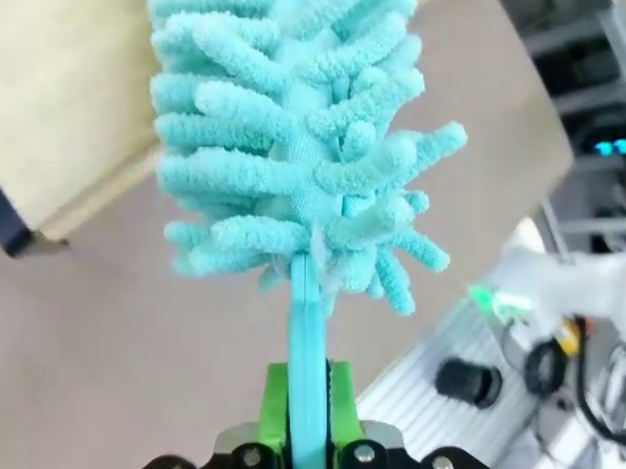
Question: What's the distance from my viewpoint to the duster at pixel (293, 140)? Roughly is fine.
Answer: 5 inches

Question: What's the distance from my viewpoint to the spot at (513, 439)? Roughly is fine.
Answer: 38 inches

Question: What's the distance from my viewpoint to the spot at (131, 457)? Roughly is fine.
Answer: 18 inches

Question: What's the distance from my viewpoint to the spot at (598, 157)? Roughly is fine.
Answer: 69 inches

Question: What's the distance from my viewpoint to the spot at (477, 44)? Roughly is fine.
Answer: 29 inches

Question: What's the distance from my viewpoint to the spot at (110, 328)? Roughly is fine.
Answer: 18 inches

